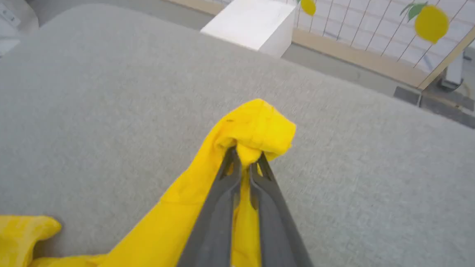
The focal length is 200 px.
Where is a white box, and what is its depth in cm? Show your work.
Location: (252, 23)
Endpoints: (221, 10), (292, 33)
Apparent size = √((292 - 221)² + (33 - 10)²) = 75 px
Actual size ≈ 25.7 cm
Depth = focal length × actual size / apparent size = 200 × 25.7 / 75 = 68.5 cm
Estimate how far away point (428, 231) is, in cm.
15.7
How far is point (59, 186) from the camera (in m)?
0.200
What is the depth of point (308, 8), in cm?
63.3
